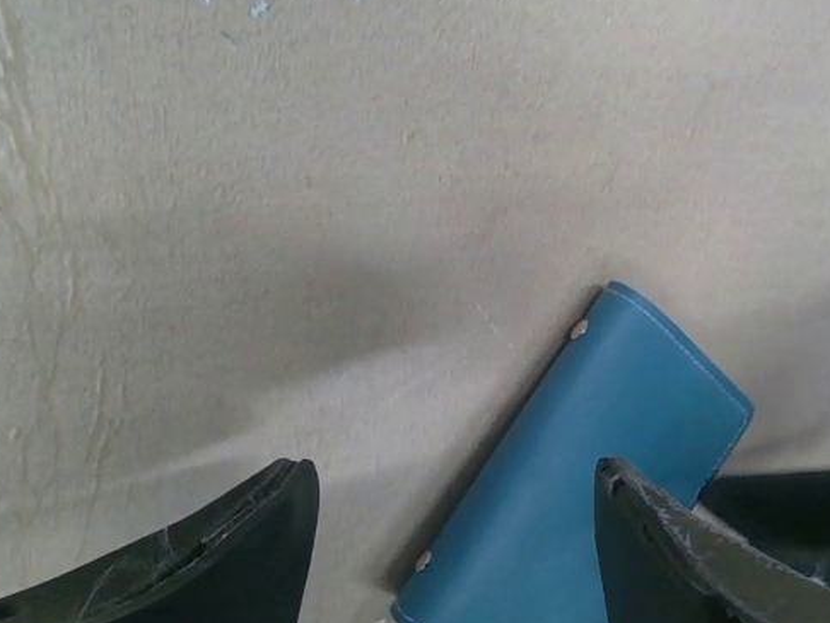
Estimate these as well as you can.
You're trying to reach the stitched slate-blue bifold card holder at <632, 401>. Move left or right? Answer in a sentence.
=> I'm going with right.
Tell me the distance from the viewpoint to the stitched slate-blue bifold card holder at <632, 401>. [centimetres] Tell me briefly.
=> Roughly 20 centimetres.
